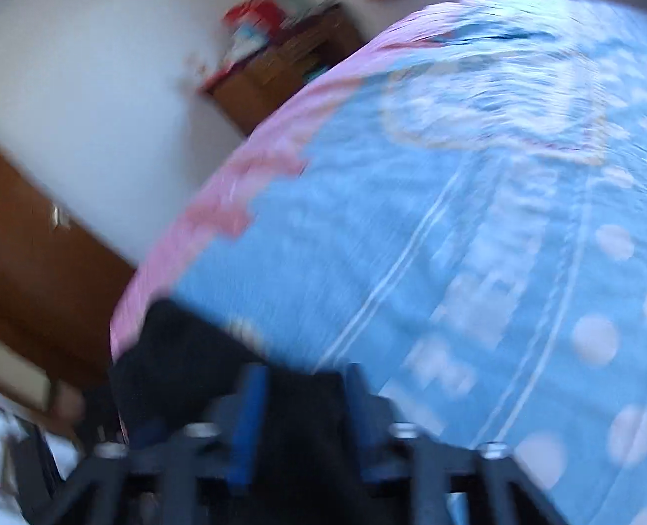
(1) I need to know which is nearer the camera, pixel (509, 275) or pixel (331, 423).
(A) pixel (509, 275) (B) pixel (331, 423)
Solution: B
(2) I need to know which is nearer the camera, pixel (147, 134) or pixel (368, 217).
(A) pixel (368, 217) (B) pixel (147, 134)
Solution: A
(3) I need to know which is nearer the camera, pixel (515, 343) or pixel (131, 161).
(A) pixel (131, 161) (B) pixel (515, 343)
Solution: B
(4) Tell me the distance from the camera to pixel (506, 310).
(A) 15 centimeters (B) 9 centimeters
Solution: A
